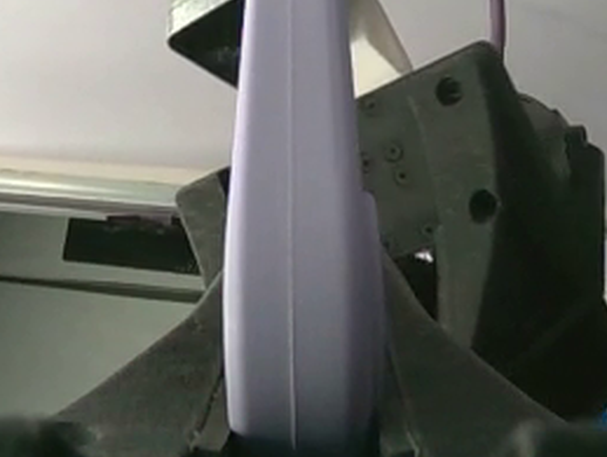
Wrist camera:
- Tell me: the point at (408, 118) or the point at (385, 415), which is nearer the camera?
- The point at (385, 415).
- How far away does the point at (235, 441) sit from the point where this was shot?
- 7.9 centimeters.
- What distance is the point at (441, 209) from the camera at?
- 24.2 centimeters.
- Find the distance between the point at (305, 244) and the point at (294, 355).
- 1.0 centimeters.
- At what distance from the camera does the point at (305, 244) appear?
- 8.5 centimeters.
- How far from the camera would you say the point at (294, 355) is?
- 8.2 centimeters.
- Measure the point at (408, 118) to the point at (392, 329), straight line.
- 16.1 centimeters.
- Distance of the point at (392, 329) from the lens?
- 10.5 centimeters.
